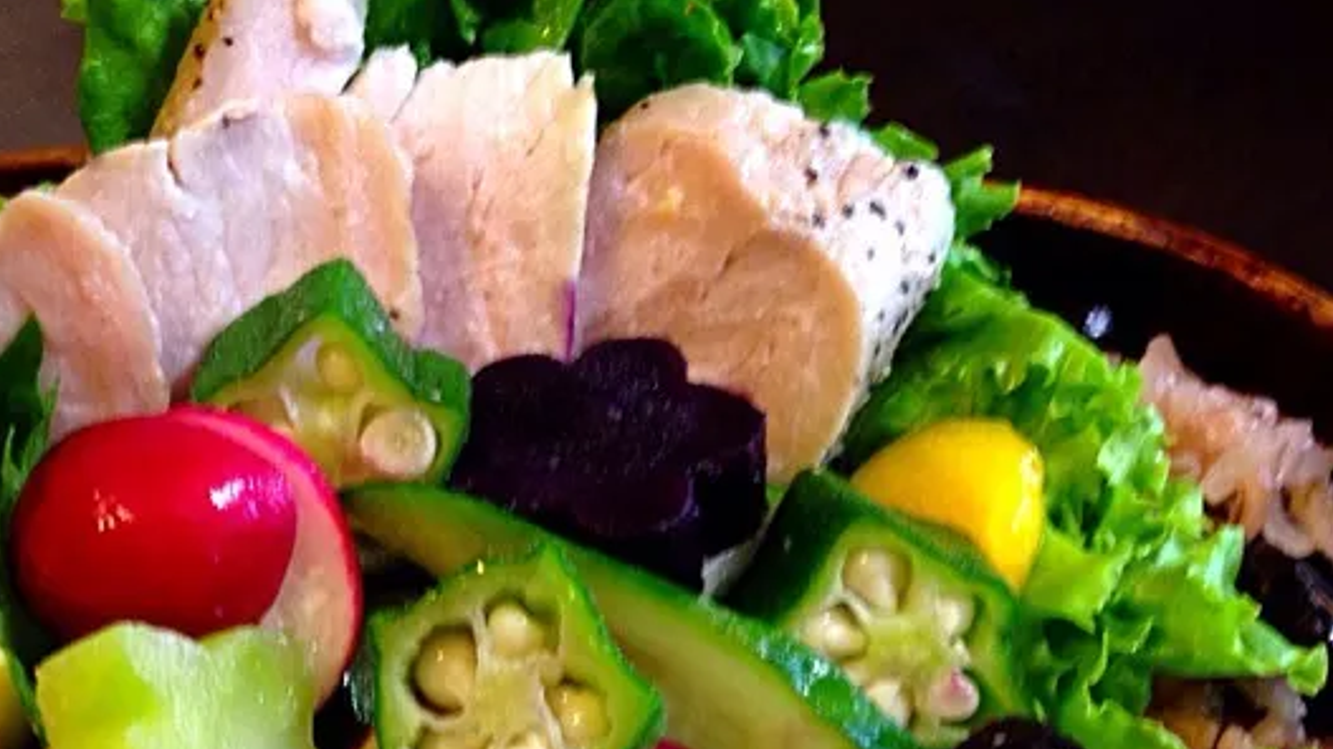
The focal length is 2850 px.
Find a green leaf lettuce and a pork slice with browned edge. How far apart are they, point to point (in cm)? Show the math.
Green leaf lettuce: at (1099, 522), depth ≈ 26.5 cm
Pork slice with browned edge: at (760, 251), depth ≈ 25.8 cm
Offset across the image ≈ 4.0 cm
Depth offset = 26.5 - 25.8 = 0.7 cm
Straight-line distance = sqrt(offset across the image^2 + depth offset^2) = sqrt(4.0^2 + 0.7^2) = 4.1 cm
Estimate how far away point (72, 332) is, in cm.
24.9
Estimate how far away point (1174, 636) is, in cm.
25.9
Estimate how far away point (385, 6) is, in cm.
28.3
